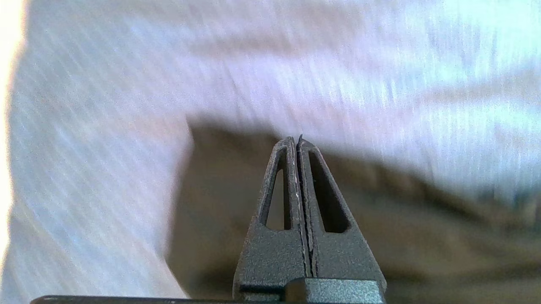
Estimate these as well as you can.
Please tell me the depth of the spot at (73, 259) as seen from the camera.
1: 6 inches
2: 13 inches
1
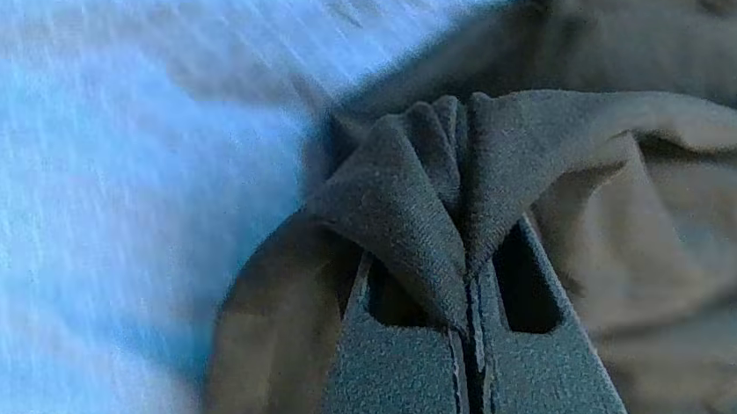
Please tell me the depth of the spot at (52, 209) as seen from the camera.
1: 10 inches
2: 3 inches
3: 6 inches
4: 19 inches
3
